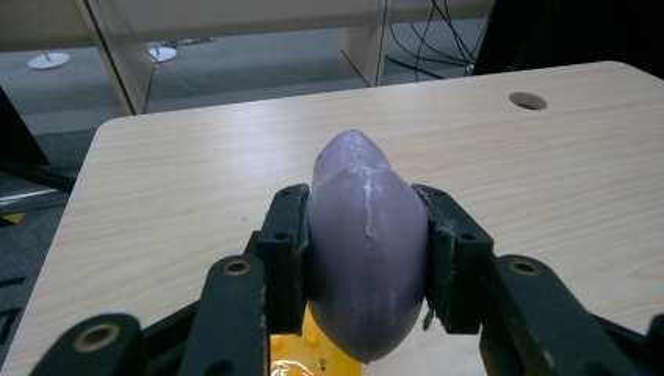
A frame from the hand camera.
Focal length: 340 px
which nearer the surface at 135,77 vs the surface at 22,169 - The surface at 22,169
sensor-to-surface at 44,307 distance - 23.4 centimeters
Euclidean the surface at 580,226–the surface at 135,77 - 220.5 centimeters
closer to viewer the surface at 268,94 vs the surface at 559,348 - The surface at 559,348
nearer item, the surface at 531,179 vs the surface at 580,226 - The surface at 580,226
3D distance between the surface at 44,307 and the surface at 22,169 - 147.9 centimeters
